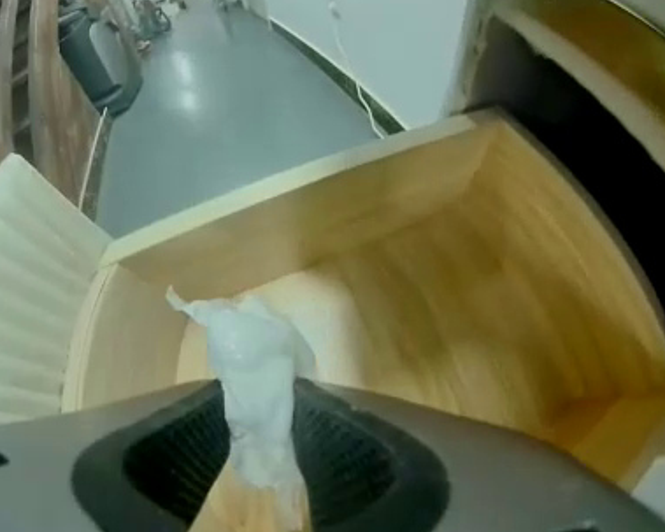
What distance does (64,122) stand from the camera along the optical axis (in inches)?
24.83

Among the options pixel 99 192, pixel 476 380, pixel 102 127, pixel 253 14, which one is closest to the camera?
pixel 476 380

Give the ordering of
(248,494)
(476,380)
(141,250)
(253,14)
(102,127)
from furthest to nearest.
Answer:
(253,14) > (102,127) > (476,380) > (248,494) > (141,250)

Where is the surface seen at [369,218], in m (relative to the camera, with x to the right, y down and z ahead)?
(0.028, -0.035, 0.200)

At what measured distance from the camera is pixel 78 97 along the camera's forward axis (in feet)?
2.41

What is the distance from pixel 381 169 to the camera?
15.7cm

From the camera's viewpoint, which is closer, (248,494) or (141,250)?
(141,250)

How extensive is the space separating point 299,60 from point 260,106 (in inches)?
20.98

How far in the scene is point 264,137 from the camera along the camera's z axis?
0.99 meters

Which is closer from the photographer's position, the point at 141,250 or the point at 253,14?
the point at 141,250

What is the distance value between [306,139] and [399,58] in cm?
45.6

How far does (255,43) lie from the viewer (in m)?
1.44

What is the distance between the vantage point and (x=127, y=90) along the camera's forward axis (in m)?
1.00

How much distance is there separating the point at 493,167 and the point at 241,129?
1094mm

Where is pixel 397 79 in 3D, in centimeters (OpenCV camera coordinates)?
(26.5, -66.2, 85.6)

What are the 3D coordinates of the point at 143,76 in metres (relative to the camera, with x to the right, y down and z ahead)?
(-1.215, -1.315, 1.238)

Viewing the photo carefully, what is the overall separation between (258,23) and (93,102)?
59.87 inches

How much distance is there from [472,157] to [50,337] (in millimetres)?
289

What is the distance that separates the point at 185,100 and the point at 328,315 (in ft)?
4.88

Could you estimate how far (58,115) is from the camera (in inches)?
23.58

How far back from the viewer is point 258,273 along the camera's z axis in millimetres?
196

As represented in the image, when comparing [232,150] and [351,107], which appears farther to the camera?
[351,107]

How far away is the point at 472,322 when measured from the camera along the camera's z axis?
8.13 inches
